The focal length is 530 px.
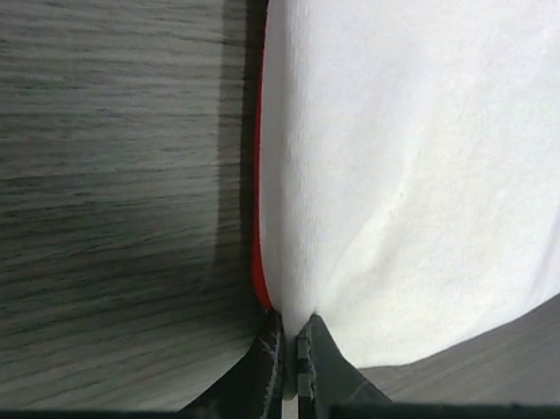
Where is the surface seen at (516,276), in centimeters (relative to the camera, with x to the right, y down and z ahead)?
(9.2, 2.6, 20.0)

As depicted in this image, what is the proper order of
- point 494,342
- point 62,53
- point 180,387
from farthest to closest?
point 494,342, point 180,387, point 62,53

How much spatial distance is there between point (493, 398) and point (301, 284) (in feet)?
0.620

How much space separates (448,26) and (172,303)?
3.93 inches

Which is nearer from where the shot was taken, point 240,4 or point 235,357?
point 240,4

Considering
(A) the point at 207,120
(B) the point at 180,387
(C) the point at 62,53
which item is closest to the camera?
(C) the point at 62,53

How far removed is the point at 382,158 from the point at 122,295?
7.4 cm

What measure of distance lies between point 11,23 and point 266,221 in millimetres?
65

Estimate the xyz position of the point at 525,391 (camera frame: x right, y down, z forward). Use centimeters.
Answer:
(14.4, 10.6, 29.4)

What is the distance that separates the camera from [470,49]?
0.148 metres

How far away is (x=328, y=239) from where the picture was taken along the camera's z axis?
13.7 cm

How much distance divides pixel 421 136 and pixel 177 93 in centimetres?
7.2

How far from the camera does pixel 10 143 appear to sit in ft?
0.311

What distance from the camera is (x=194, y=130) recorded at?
0.114 meters

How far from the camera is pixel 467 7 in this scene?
0.142 m

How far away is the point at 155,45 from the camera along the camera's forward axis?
104mm

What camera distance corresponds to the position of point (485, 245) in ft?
0.596

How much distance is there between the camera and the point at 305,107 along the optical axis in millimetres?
122

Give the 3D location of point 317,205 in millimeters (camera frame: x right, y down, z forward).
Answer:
(9, -1, 132)

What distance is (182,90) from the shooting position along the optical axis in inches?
4.32

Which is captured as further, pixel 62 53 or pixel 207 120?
pixel 207 120

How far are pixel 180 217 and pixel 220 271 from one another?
0.064 feet

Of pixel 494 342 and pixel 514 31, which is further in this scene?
pixel 494 342
